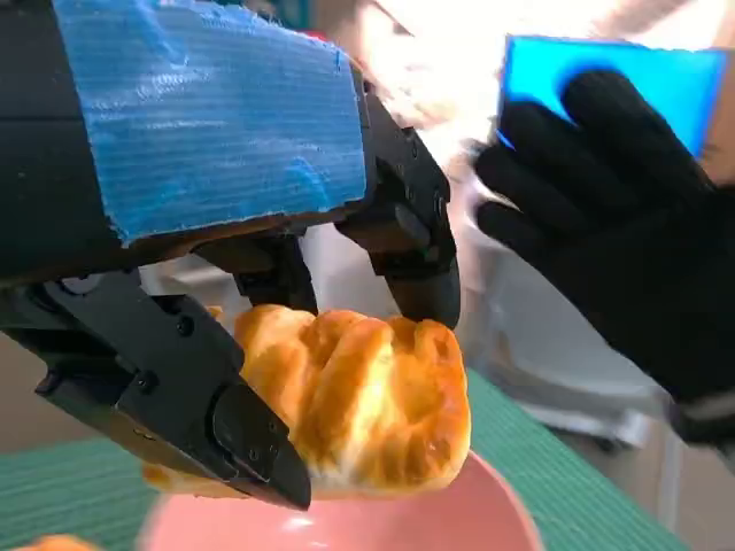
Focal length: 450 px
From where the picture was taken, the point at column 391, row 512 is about 12.4 in away.
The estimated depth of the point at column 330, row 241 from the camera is 57.3 in.
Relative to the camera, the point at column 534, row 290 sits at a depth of 39.0 in.
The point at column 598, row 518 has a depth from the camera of 14.6 in.
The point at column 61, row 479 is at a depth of 14.1 in.
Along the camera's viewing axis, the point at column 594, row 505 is 15.1 in out.
